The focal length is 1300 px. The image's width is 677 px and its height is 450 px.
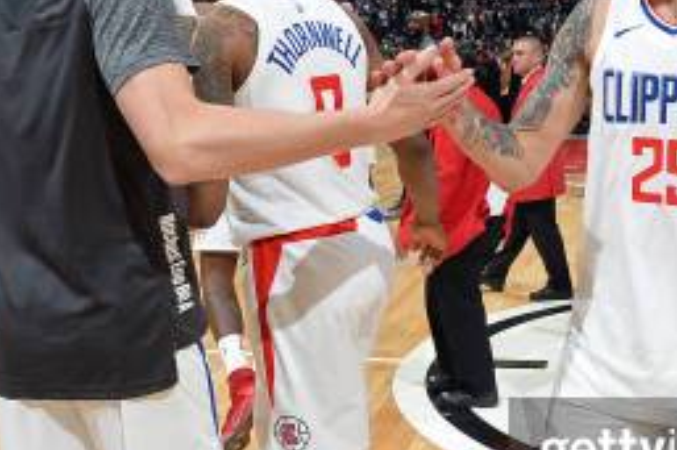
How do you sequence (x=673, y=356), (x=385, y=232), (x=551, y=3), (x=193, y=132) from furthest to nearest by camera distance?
(x=551, y=3), (x=385, y=232), (x=673, y=356), (x=193, y=132)

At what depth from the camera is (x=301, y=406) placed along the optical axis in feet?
9.55

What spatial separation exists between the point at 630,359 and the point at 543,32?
1150 inches

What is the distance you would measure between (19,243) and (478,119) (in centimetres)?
96

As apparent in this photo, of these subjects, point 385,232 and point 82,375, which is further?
point 385,232

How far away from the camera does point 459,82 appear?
7.07 ft

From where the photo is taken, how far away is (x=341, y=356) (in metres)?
2.94

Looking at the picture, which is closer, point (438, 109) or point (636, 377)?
point (438, 109)

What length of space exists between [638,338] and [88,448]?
110 centimetres

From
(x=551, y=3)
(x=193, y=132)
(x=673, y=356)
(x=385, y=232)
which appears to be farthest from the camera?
(x=551, y=3)

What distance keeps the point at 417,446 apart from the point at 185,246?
2.83m

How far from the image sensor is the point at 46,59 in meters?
2.15

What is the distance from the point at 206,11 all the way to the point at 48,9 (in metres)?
0.80

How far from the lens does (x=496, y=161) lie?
268 cm

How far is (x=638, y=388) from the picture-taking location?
101 inches

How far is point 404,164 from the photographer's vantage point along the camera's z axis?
9.89 feet

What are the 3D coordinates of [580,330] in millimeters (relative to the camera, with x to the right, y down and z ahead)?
(505, 219, 2692)

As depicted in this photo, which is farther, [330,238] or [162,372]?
[330,238]

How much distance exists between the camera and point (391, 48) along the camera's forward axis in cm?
2936

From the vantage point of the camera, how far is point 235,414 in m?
4.00

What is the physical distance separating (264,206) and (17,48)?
0.89 meters

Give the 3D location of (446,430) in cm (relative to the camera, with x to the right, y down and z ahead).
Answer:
(43, 82, 516)

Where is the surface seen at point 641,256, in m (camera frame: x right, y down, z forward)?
(0.60, 0.06, 2.58)
